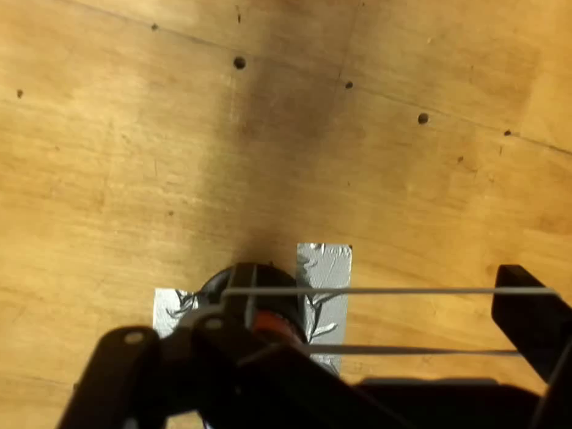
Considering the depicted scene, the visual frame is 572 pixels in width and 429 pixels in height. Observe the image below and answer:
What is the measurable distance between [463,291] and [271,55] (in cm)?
25.4

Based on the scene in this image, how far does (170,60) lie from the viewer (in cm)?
35.0

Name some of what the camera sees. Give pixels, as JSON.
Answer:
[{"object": "pale rubber band", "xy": [399, 291]}, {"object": "jar", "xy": [272, 326]}]

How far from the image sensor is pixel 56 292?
0.37m

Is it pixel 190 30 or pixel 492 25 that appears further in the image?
pixel 492 25

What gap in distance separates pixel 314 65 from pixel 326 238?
14.3 cm

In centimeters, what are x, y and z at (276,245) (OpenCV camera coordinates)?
(-0.8, 2.6, 38.0)

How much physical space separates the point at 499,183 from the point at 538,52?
0.11 m

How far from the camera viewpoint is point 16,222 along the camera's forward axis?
1.162 ft

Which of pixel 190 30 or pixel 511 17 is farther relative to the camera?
pixel 511 17

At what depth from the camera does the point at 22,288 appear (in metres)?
0.36

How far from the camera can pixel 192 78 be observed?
0.35 m

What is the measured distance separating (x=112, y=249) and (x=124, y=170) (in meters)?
0.06

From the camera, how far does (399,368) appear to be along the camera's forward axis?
407mm

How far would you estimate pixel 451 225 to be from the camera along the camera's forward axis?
1.296 ft

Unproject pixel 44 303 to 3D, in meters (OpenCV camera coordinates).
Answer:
(-0.196, 0.072, 0.366)

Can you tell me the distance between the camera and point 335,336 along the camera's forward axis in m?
0.40
